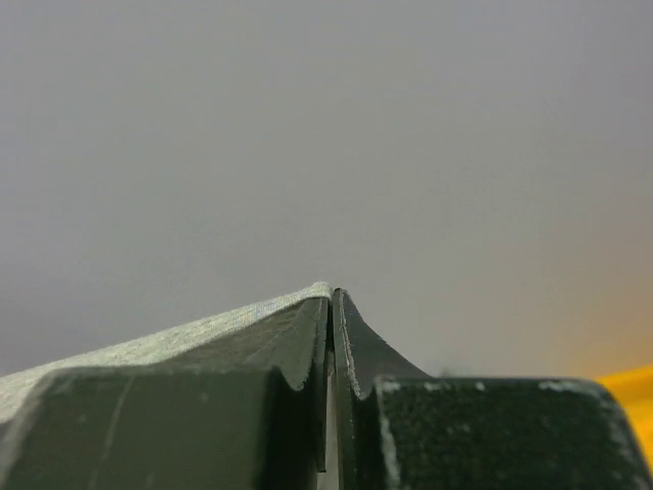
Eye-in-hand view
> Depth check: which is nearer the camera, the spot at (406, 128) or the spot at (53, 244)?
the spot at (406, 128)
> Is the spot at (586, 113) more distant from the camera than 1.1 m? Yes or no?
no
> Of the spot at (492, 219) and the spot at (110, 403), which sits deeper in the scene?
the spot at (492, 219)
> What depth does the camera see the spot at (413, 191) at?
0.53 m
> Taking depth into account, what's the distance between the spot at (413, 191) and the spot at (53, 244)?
0.55 m
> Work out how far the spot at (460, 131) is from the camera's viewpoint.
0.49 m
